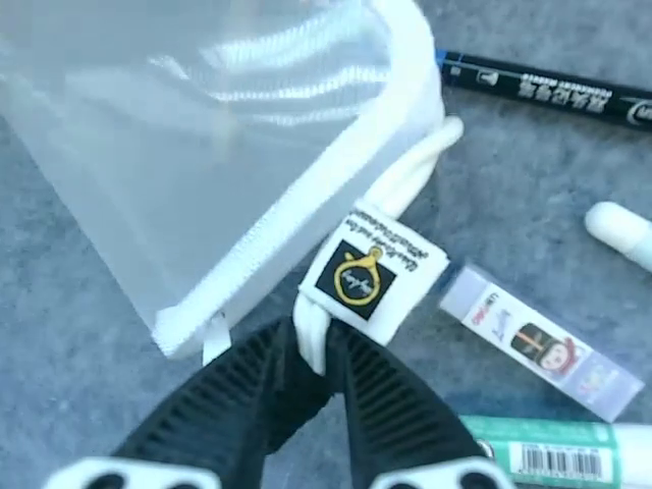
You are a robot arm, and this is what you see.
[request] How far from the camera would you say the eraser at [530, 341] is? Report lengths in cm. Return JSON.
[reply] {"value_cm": 13.6}
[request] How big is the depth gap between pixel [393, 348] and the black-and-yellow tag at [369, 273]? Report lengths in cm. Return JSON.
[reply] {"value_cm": 4.8}
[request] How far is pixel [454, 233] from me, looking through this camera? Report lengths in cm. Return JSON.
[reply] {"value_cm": 15.5}
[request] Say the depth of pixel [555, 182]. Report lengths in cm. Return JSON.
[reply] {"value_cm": 14.4}
